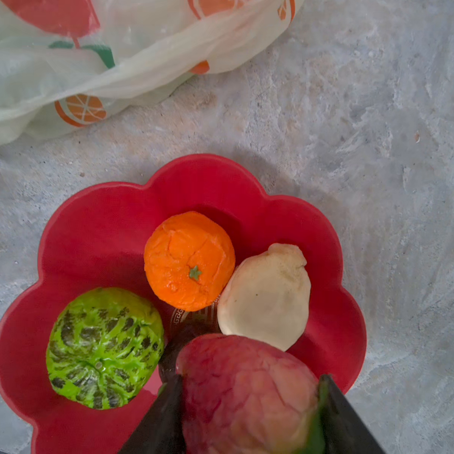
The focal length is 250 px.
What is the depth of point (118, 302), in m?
0.170
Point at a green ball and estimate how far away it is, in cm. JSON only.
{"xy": [103, 348], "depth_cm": 15.4}
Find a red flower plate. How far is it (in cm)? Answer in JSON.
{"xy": [98, 220], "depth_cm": 18.2}
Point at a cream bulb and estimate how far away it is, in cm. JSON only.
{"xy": [264, 294], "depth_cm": 17.5}
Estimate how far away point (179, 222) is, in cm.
18.1
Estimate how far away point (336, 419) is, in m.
0.072
